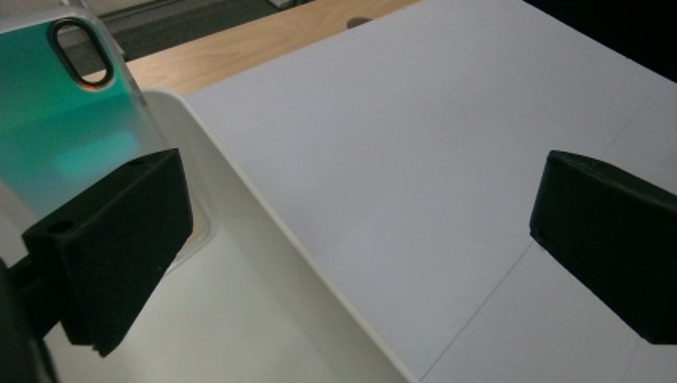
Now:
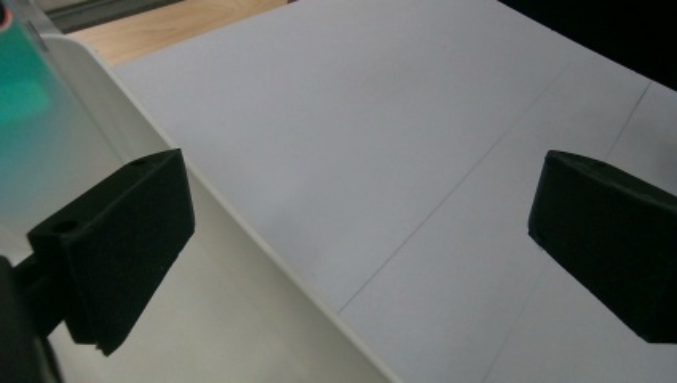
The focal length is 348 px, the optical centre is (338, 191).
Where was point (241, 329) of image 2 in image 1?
out of view
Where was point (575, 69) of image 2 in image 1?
[657, 104]
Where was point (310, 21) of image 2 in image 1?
[374, 48]
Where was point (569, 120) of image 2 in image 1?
[653, 164]
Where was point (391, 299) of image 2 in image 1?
[472, 369]
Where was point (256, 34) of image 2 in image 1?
[320, 62]
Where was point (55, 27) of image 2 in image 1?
[107, 32]
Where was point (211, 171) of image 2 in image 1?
[282, 215]
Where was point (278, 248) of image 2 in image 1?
[352, 304]
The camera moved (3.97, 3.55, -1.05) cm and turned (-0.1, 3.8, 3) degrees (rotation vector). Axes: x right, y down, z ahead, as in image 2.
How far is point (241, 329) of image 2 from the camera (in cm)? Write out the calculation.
Match in image 1: out of view, so can't triangulate
Depth: about 20.5 cm
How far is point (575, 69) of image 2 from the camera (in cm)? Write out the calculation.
Match in image 1: (657, 104)
Lens distortion: small
Corrected for the turn = (657, 104) rotated by (0.1, -3.8, -3) degrees = (612, 93)
Parallax in x = 612 - 575 = 37 px
Pixels from centre = 612 - 338 = 274 px
Depth = (focal length * move right - pixels from centre * move ahead) / parallax = (348 * 3.97 - 274 * (-1.05)) / 37 = (1381.56 - (-287.7)) / 37 = 1669.26 / 37 = 45.1 cm
